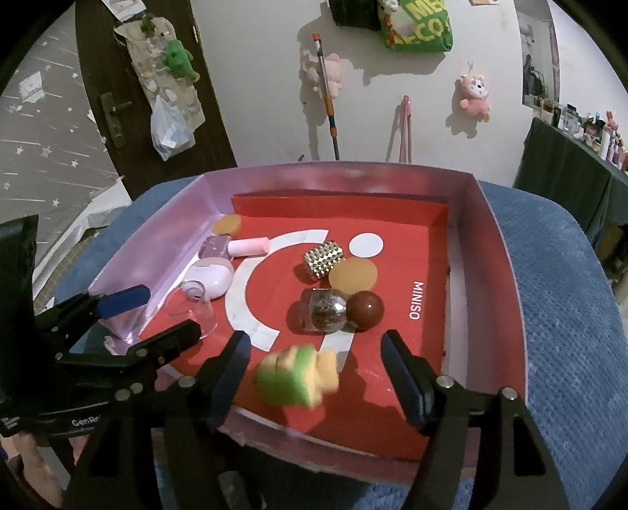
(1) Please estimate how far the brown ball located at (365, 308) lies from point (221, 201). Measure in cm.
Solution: 25.0 cm
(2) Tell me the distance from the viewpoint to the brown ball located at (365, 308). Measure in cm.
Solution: 15.3 cm
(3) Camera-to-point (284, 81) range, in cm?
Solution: 98.5 cm
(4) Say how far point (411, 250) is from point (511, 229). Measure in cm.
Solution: 14.7 cm
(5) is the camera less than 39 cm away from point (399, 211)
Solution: Yes
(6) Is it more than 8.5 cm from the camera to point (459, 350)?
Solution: Yes
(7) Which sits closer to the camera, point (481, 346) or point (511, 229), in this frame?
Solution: Point (481, 346)
